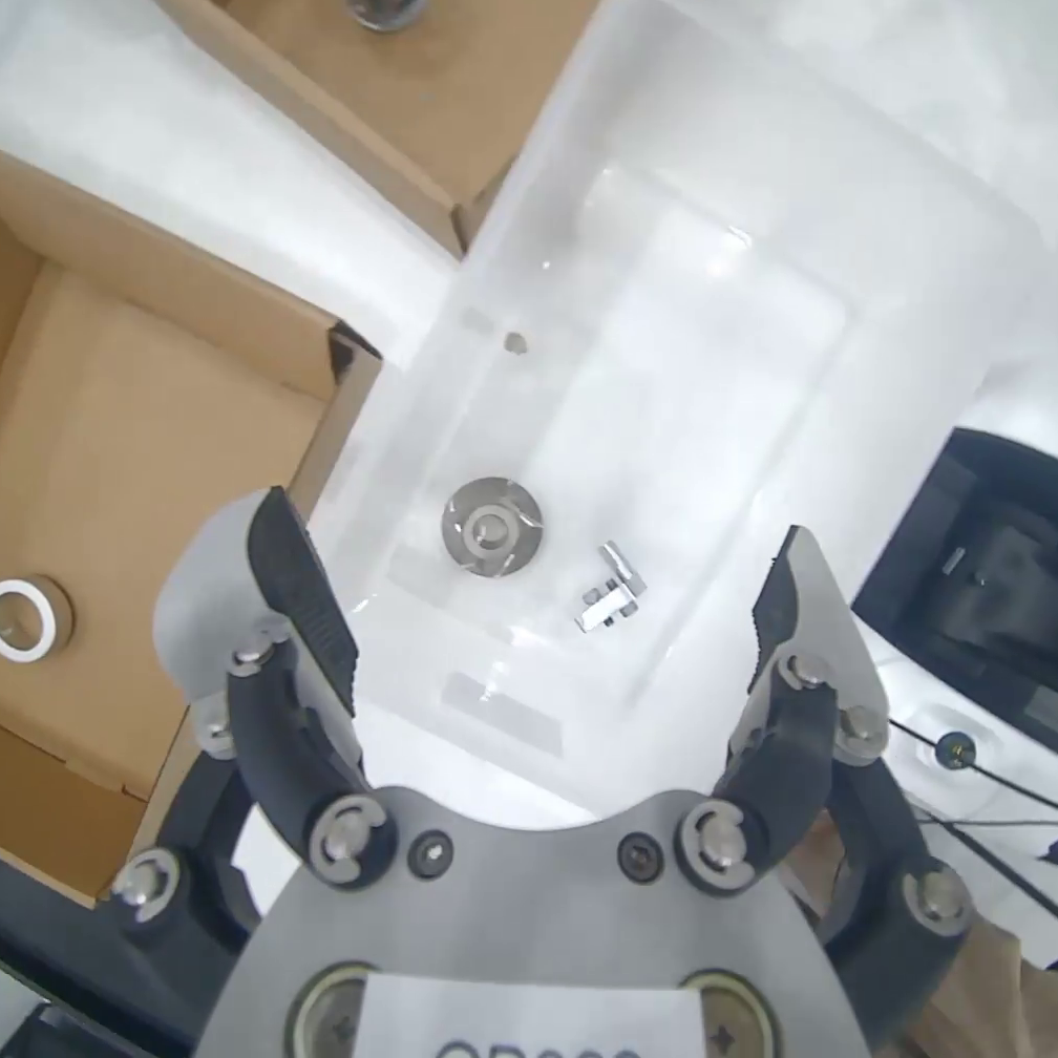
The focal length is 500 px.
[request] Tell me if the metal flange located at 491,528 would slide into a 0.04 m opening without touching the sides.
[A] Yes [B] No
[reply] [B] No
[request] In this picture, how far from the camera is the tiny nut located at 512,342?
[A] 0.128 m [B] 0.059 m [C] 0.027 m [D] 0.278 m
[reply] [D] 0.278 m
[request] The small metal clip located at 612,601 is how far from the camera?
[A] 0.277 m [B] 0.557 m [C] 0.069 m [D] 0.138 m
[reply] [A] 0.277 m
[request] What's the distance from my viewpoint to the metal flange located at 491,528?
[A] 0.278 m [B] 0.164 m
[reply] [A] 0.278 m
